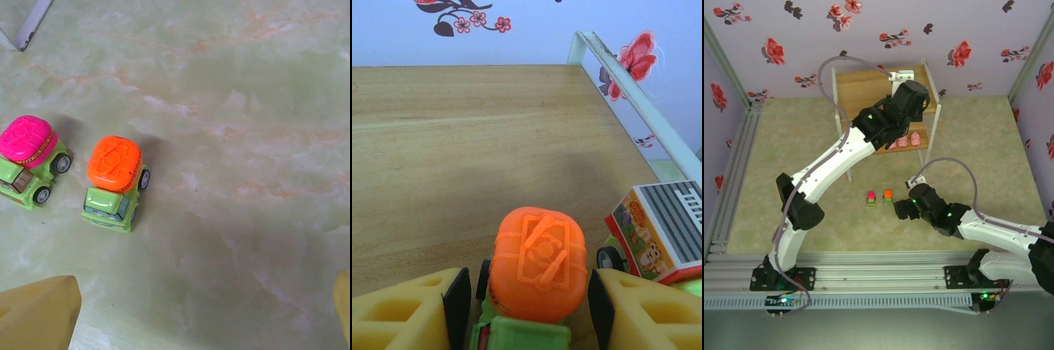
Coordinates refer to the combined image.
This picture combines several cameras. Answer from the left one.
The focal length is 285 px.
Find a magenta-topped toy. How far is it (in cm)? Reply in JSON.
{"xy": [26, 156], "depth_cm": 16.0}
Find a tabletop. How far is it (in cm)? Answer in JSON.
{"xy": [272, 145], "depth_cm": 18.5}
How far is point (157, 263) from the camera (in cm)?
16.5
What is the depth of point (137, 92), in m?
0.21
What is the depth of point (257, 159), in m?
0.18
